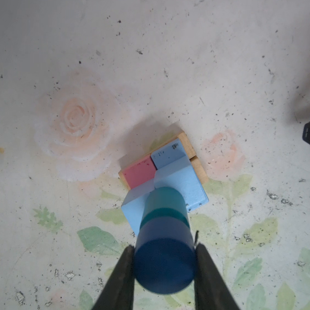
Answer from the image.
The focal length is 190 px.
Figure out the three-component gripper-frame offset to the teal wooden cylinder at pixel (166, 202). In inches, please. A rough figure will do. Positive means left and down and forward.
(+0, +0, +1)
What depth would a depth sensor at the camera report for the dark blue wooden cylinder at pixel (164, 267) in inches? A rough figure will do.
3
